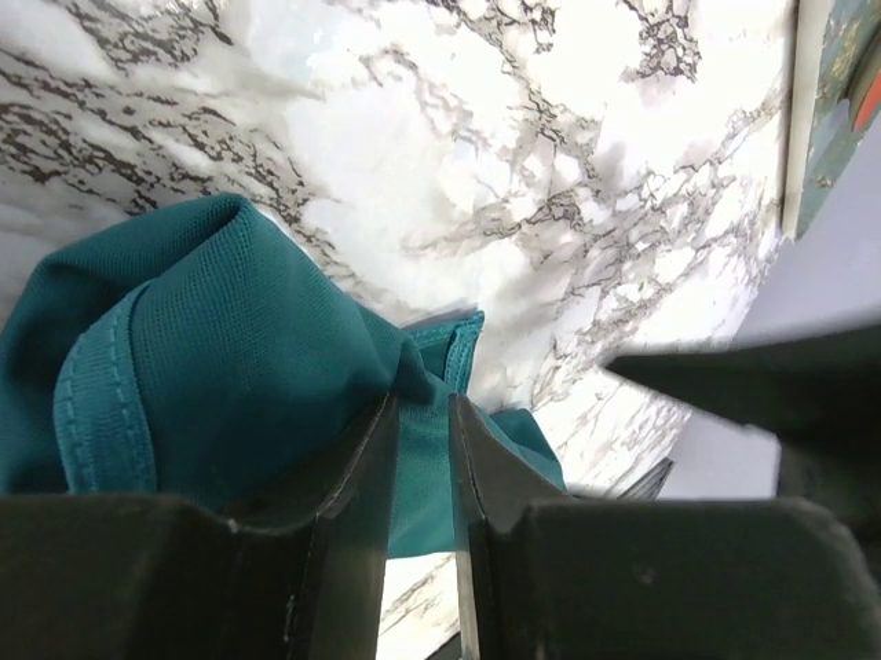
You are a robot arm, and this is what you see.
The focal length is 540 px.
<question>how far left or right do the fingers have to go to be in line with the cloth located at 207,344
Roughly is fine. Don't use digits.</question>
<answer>Left by three centimetres.</answer>
